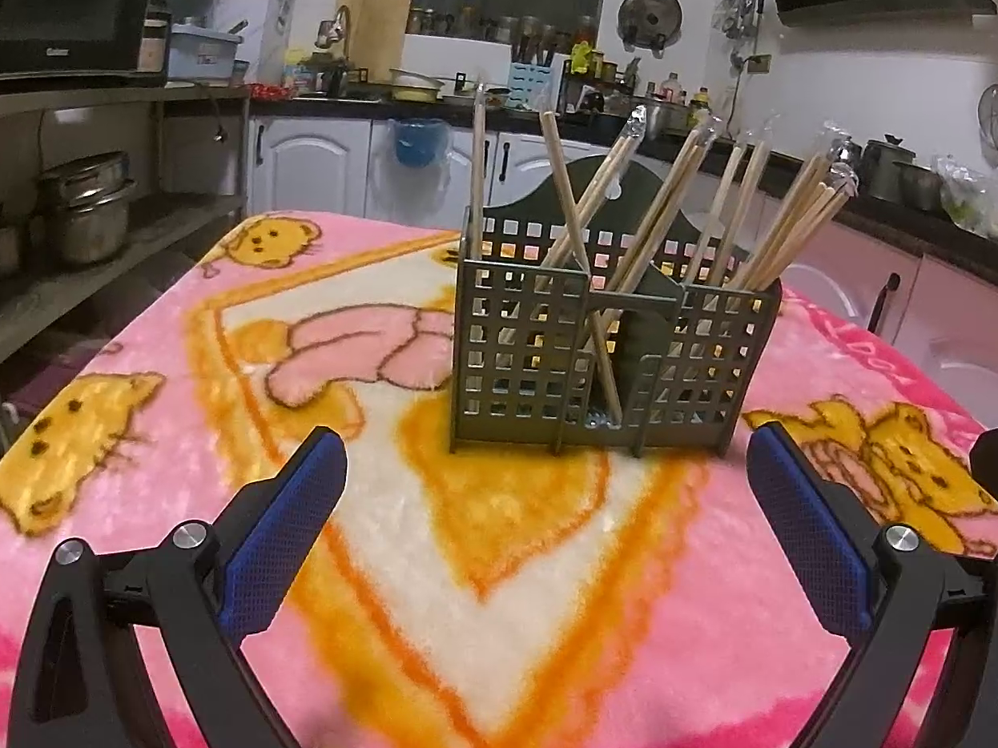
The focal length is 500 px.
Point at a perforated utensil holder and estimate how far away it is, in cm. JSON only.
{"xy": [684, 345], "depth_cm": 26.0}
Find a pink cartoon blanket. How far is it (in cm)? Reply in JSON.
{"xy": [595, 627], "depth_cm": 16.6}
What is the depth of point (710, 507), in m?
0.241
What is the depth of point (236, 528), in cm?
6.8
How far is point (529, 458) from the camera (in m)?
0.265
